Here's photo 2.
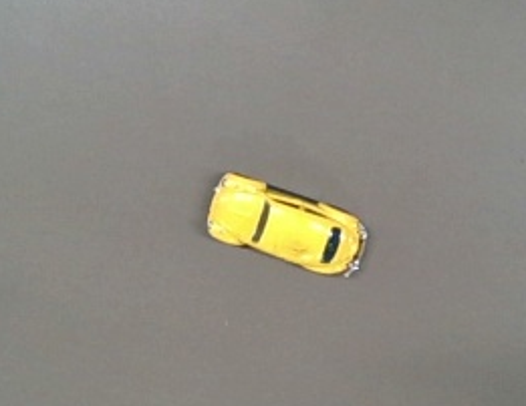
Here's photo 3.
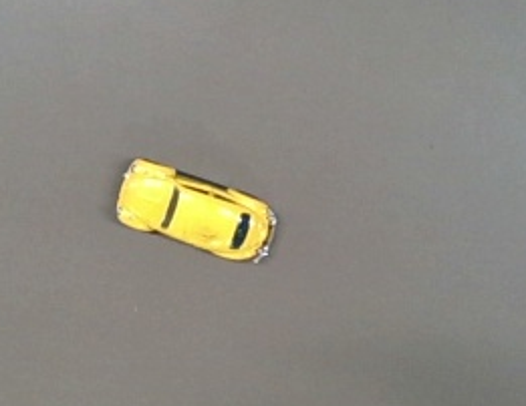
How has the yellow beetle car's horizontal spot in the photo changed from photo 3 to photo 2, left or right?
Right.

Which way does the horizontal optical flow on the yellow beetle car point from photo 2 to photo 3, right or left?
Left.

